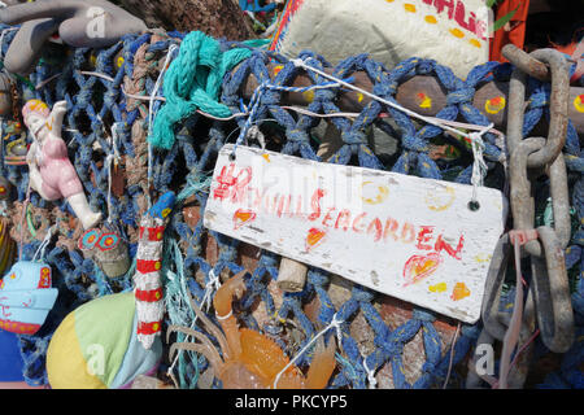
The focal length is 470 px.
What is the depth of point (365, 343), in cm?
50.5
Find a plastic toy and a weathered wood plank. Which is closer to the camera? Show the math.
Plastic toy: pixel (251, 350), depth ≈ 53.4 cm
Weathered wood plank: pixel (362, 226), depth ≈ 45.8 cm
Comparison: 45.8 < 53.4
Closer: weathered wood plank
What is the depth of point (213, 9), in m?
0.69
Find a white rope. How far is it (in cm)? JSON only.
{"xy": [382, 100], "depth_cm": 44.6}
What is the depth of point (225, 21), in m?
0.70
